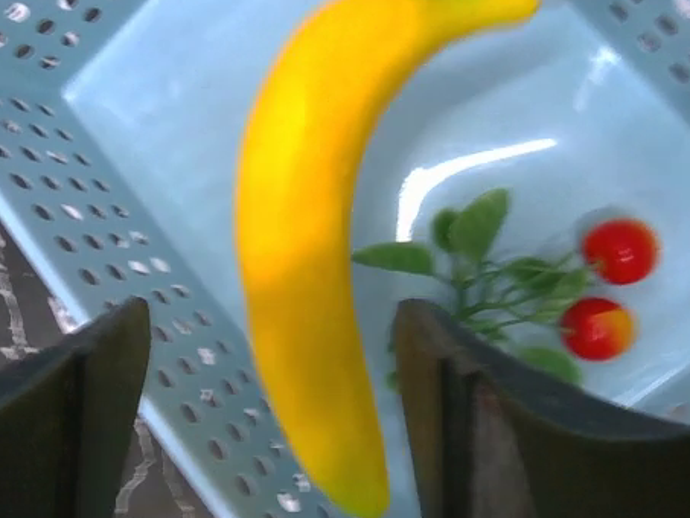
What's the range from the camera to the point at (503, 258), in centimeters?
24.2
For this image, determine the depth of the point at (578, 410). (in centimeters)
7.8
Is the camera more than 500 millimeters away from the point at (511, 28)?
no
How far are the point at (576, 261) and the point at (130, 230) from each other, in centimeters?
18.2
